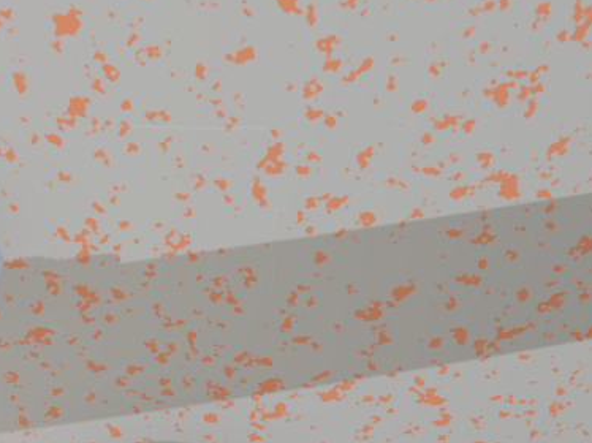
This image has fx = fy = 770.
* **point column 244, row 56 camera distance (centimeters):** 20.9
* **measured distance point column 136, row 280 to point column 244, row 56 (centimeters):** 7.9
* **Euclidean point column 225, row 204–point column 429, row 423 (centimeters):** 11.7
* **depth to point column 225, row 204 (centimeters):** 23.0
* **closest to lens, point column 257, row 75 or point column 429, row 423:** point column 257, row 75
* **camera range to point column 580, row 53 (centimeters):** 21.8
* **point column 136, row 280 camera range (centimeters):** 24.1
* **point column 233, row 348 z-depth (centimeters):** 25.7
